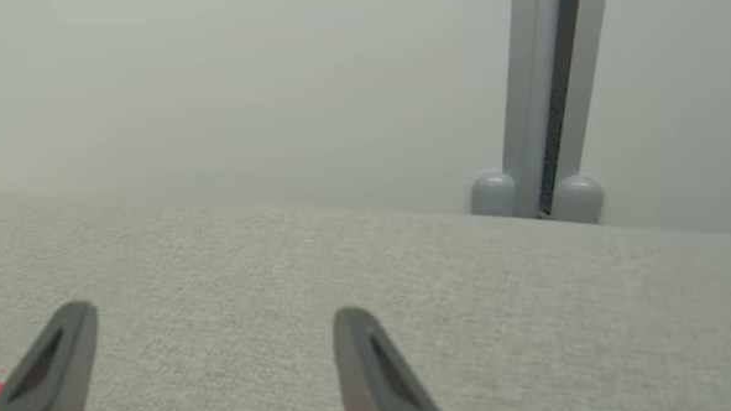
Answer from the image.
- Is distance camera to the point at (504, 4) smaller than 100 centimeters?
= Yes.
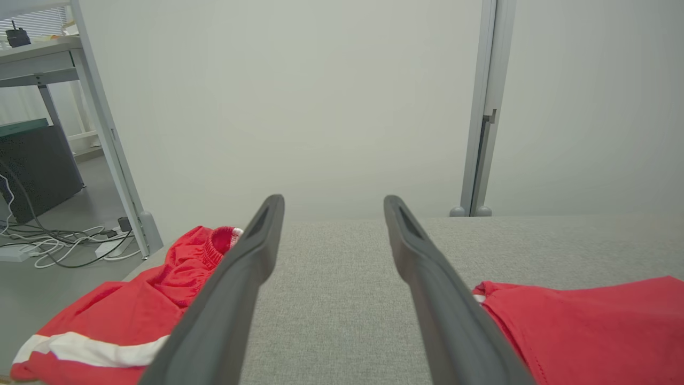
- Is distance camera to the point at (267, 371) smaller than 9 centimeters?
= No.
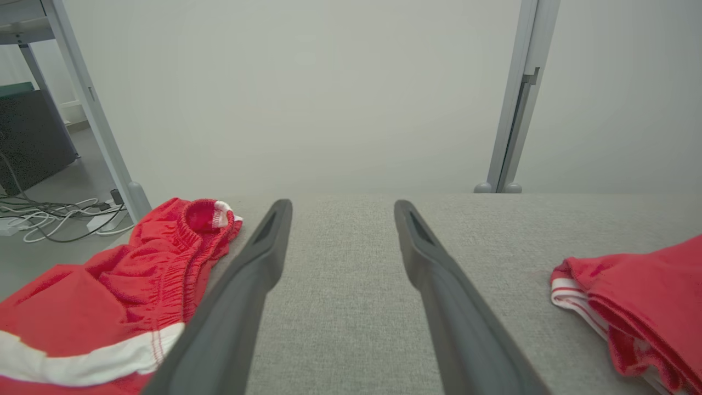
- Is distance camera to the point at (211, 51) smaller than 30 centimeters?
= No.
